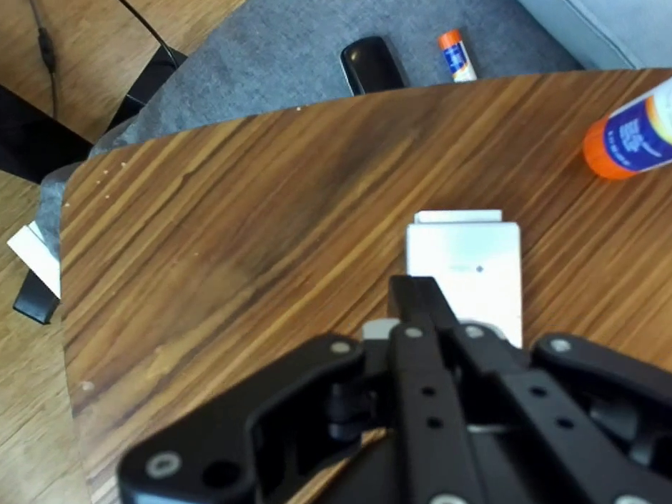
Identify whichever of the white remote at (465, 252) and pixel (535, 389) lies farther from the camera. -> The white remote at (465, 252)
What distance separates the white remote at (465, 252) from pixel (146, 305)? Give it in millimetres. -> 134 millimetres
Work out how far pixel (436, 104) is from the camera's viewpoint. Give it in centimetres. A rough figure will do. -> 23 centimetres
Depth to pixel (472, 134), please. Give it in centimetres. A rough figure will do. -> 23 centimetres
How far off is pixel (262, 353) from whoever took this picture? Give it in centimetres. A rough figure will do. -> 22 centimetres
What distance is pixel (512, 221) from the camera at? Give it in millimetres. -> 225 millimetres
